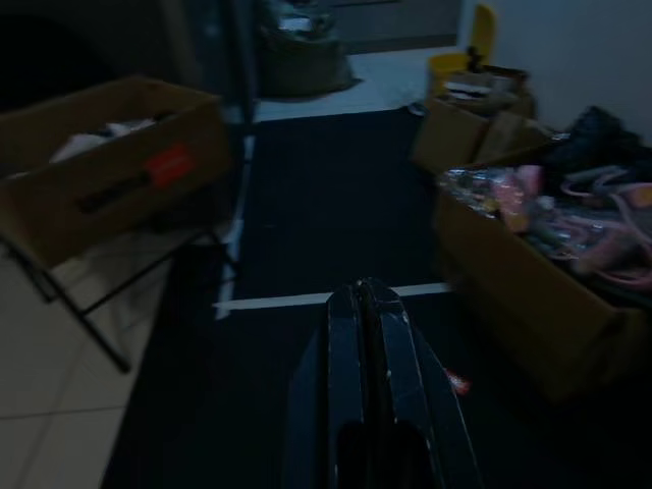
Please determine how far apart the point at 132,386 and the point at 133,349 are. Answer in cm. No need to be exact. 11 centimetres
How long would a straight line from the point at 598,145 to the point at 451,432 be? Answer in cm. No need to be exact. 110 centimetres
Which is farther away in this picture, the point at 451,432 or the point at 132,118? The point at 132,118
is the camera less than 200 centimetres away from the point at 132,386 Yes
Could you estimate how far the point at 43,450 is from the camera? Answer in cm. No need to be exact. 93 centimetres
